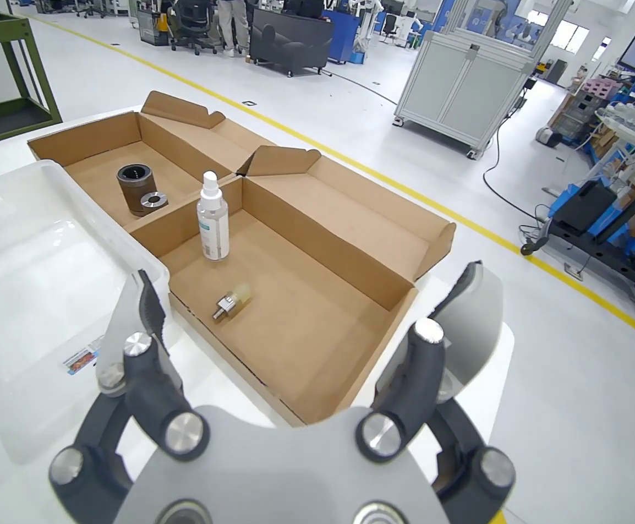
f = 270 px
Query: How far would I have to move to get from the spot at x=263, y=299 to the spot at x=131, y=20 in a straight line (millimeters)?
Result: 5644 mm
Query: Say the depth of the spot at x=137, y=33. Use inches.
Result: 127.8 in
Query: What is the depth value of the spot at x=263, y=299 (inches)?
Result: 14.4 in
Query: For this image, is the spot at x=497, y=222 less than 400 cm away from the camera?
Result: Yes
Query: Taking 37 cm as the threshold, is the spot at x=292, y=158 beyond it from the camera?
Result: Yes
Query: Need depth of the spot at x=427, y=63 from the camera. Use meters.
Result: 2.019 m
